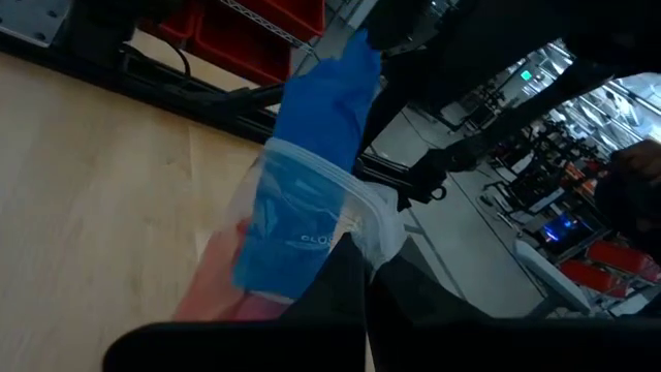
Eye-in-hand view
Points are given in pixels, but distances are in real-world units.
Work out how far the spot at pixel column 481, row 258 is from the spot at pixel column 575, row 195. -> Approximately 187.1 cm
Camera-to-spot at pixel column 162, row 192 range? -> Approximately 31.9 cm
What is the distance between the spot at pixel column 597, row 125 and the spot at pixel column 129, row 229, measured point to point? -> Approximately 509.7 cm
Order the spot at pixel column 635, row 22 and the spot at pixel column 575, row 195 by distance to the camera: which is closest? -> The spot at pixel column 635, row 22
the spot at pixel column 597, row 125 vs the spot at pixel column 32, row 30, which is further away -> The spot at pixel column 597, row 125
